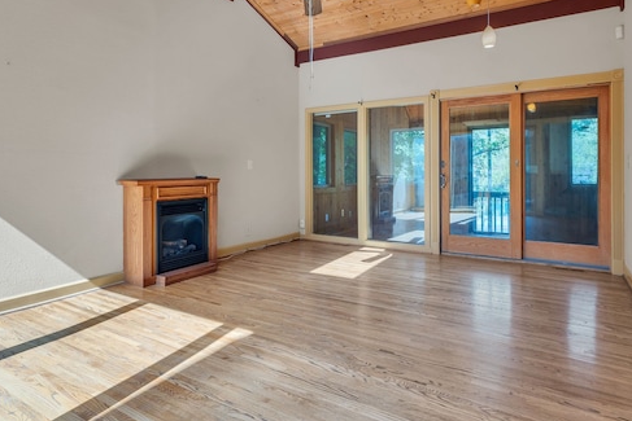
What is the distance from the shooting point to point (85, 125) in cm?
374

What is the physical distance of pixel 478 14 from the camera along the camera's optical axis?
15.8 feet

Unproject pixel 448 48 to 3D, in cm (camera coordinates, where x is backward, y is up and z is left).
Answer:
(-508, 212, -173)

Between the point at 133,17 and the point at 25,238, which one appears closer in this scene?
the point at 25,238

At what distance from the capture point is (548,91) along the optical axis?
14.8ft

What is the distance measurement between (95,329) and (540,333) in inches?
123

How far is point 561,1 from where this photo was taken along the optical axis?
4.31m

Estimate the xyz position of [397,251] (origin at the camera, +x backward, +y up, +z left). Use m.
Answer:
(-5.62, -0.58, -1.16)

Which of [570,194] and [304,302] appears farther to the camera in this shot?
[570,194]

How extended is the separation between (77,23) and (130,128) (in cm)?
103

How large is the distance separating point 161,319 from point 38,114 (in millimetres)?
2056

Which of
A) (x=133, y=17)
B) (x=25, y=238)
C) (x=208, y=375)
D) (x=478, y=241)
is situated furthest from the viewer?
(x=478, y=241)

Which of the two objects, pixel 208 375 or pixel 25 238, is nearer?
pixel 208 375

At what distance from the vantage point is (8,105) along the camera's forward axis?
10.6ft

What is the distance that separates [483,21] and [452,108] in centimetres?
110

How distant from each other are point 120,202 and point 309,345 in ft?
8.59

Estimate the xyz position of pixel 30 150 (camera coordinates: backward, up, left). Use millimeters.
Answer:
(-3385, 506, 2396)

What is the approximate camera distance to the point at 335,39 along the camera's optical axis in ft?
19.3

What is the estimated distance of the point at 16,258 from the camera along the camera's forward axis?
3.34 m

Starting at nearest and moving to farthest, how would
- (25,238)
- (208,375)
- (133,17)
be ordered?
(208,375)
(25,238)
(133,17)

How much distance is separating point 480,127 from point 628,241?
2.02m

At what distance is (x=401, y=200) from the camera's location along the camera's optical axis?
18.5ft

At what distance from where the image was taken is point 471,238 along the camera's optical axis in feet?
16.9
